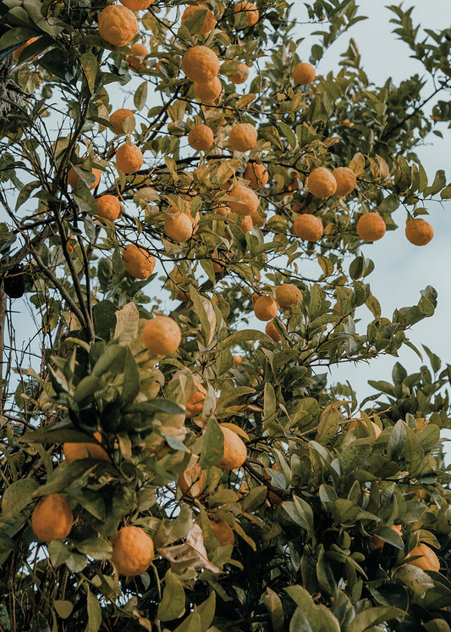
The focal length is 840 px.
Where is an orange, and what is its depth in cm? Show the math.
Pixel: (52, 518)
Edges: (46, 541), (57, 494)
Span in pixels = √((57 − 46)² + (541 − 494)²) = 48 px
Physical span ≈ 7.3 cm
Depth = focal length × physical span ÷ span in pixels = 840 × 7.3 ÷ 48 = 127.8 cm
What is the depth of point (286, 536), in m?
1.57
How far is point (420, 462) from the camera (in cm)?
159.4
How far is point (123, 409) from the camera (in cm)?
118.0
